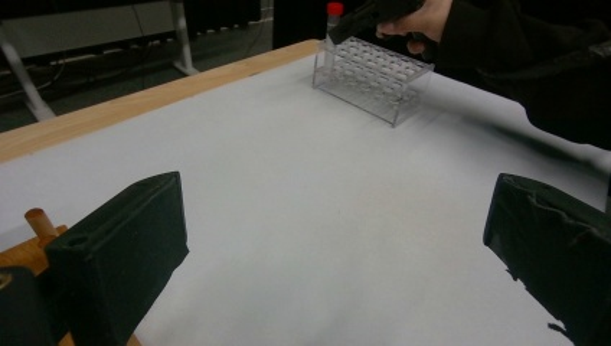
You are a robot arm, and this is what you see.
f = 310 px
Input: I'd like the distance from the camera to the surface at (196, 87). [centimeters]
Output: 52.0 cm
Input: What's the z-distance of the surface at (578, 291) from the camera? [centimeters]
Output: 6.3 cm
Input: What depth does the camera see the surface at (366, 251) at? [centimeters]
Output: 28.0 cm
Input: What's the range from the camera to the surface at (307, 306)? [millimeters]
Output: 238 mm
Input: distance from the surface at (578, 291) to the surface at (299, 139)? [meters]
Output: 0.350 m
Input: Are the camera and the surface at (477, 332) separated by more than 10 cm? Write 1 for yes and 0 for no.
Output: 1
